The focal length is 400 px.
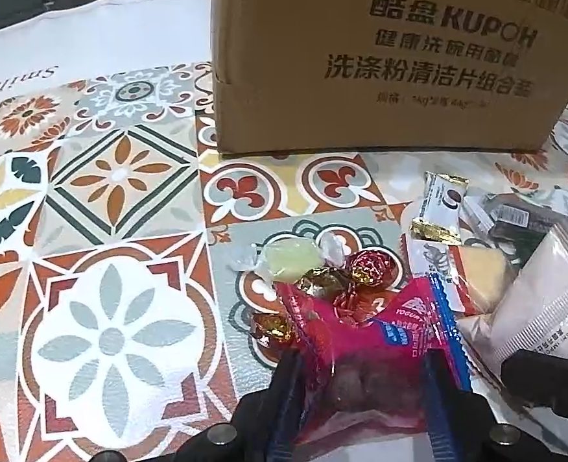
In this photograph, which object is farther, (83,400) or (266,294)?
(266,294)

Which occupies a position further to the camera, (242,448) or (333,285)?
(333,285)

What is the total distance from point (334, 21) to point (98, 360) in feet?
0.562

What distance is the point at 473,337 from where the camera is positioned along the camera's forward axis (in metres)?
0.141

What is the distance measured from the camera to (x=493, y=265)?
0.162 m

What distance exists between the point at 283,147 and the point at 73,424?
16.8 cm

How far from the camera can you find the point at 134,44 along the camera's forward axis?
34.0 centimetres

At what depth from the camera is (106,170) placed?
209 millimetres

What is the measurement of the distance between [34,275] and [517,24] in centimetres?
27.2

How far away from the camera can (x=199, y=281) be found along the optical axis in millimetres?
162

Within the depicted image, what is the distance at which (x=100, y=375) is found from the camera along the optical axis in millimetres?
131

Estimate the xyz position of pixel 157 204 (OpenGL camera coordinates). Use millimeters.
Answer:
(-63, 14, -191)

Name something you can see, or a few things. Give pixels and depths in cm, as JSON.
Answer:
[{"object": "pink snack packet", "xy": [367, 338], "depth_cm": 11.2}]

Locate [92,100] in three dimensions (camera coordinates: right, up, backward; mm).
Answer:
(-146, 97, -263)

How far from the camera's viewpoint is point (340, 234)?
0.603 ft

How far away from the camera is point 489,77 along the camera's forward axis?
195mm

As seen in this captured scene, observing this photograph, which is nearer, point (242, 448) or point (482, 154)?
point (242, 448)

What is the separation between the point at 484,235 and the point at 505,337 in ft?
0.258
